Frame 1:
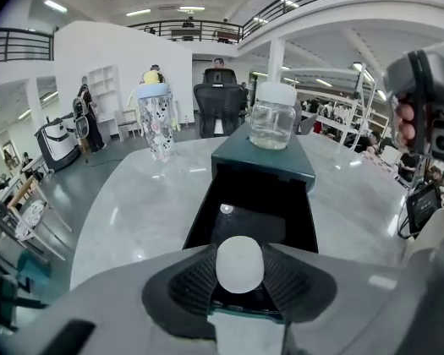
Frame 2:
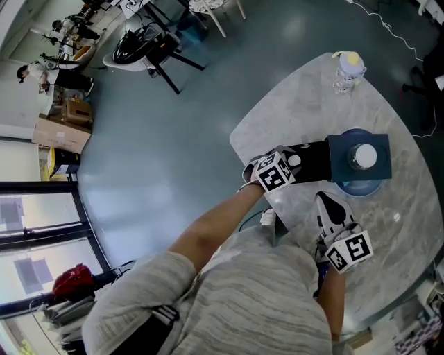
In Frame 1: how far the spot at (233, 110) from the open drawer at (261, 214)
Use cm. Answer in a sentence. The actual distance between the spot at (233, 110) and the open drawer at (261, 214) is close to 136 cm.
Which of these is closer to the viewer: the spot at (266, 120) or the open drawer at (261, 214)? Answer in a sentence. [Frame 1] From the camera's viewpoint, the closer of the spot at (266, 120) and the open drawer at (261, 214) is the spot at (266, 120).
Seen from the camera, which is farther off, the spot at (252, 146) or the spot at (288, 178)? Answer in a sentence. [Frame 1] Measured from the camera, the farther of the spot at (252, 146) and the spot at (288, 178) is the spot at (252, 146).
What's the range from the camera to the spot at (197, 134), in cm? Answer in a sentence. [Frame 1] The distance from the camera to the spot at (197, 134) is 310 cm.
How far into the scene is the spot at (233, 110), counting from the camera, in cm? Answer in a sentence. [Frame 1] The range from the camera to the spot at (233, 110) is 131 cm.
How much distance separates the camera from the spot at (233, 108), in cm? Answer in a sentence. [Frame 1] Seen from the camera, the spot at (233, 108) lies at a depth of 130 cm.
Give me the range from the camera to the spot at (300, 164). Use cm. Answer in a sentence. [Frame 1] Measured from the camera, the spot at (300, 164) is 17 cm away.
